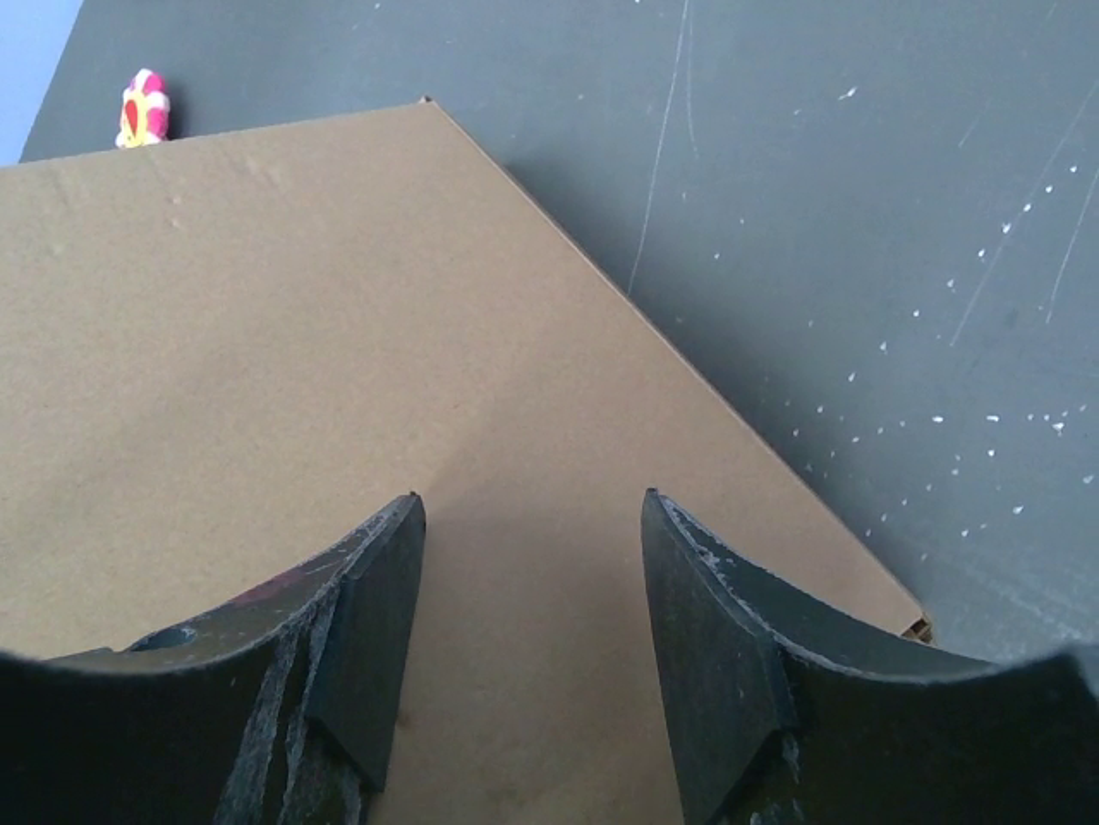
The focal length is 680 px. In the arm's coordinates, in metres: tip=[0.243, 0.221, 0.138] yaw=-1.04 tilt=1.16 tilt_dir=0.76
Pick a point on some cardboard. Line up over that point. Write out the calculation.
Cardboard: pixel (272, 330)
Where the gripper would land: (576, 518)
Error right in the image ≈ -0.076 m
Error up in the image ≈ 0.052 m
Image right, in the arm's axes = (cos(yaw), sin(yaw)) = (cos(-1.04), sin(-1.04)) = (0.506, -0.862)
Image up, in the arm's axes = (-sin(yaw), cos(yaw)) = (0.862, 0.506)
Move = error right * image right + error up * image up = -0.076 * (0.506, -0.862) + 0.052 * (0.862, 0.506) = (0.006, 0.092) m
New position = tip + move = (0.243, 0.221) + (0.006, 0.092) = (0.249, 0.313) m
Distance to move = sqrt(0.006^2 + 0.092^2) = 0.092 m
Already lined up (within 0.02 m)? 0.092 >= 0.02, so no
